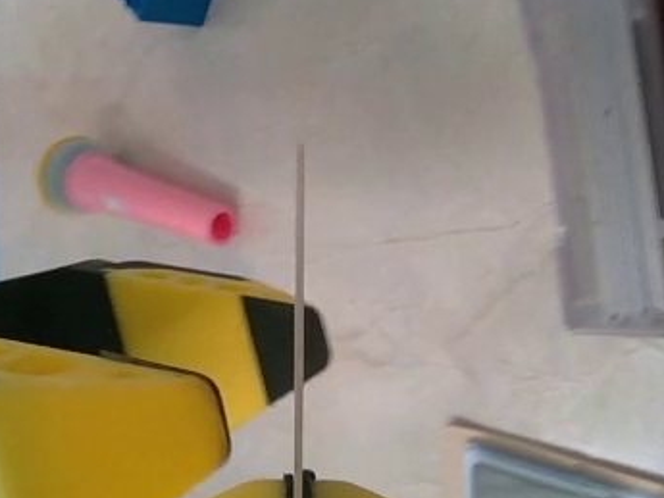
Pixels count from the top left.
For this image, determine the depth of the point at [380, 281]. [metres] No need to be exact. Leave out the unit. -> 0.32
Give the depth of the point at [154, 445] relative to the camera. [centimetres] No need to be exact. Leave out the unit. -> 12
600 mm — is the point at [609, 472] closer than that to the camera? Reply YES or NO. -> YES
